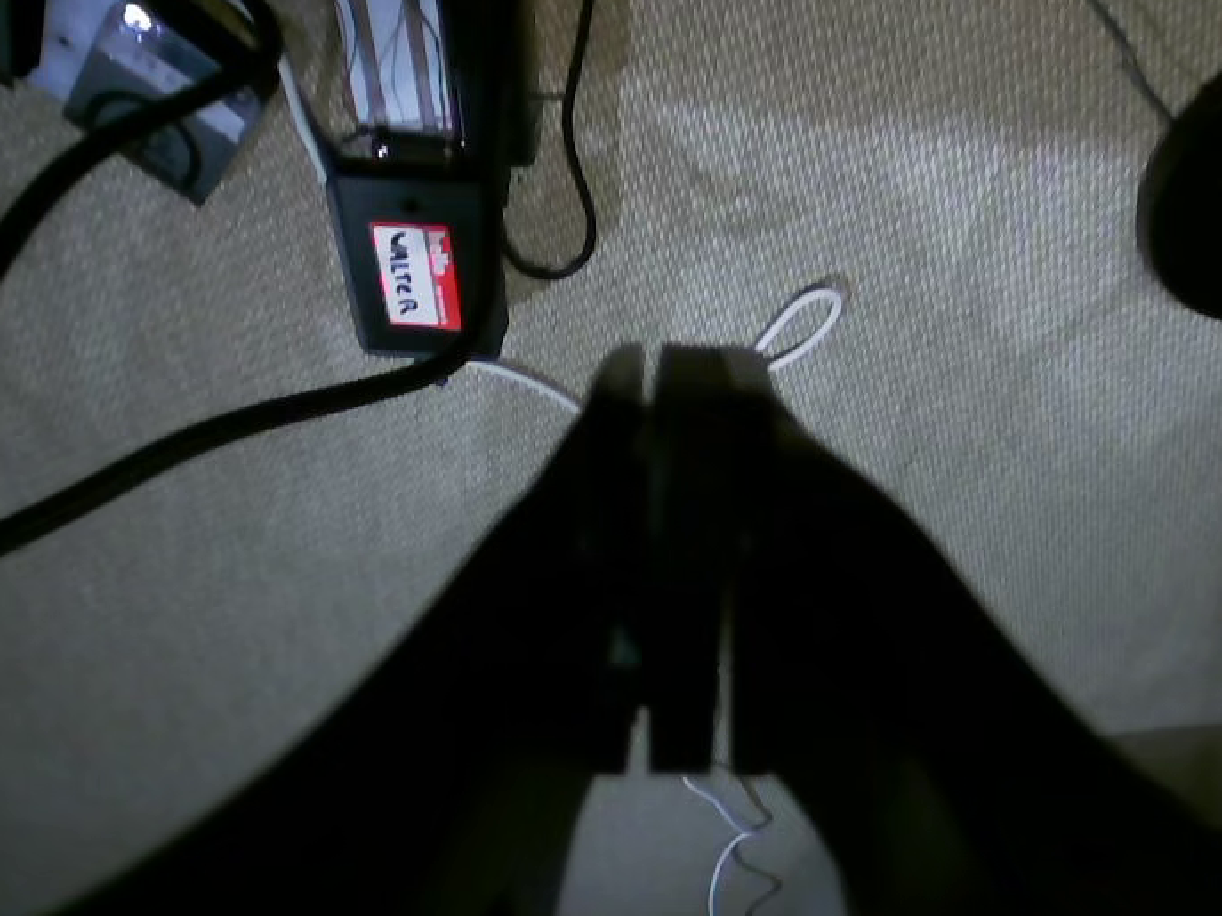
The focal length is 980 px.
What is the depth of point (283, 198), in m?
0.518
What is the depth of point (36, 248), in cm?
53.4
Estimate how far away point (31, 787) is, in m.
0.903
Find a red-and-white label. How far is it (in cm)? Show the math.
Pixel: (410, 246)
Edges: (408, 224), (427, 327)
Apparent size = sqrt((427 - 408)^2 + (327 - 224)^2) = 105 px
Actual size ≈ 5.7 cm
Depth = focal length * actual size / apparent size = 980 * 5.7 / 105 = 53.2 cm
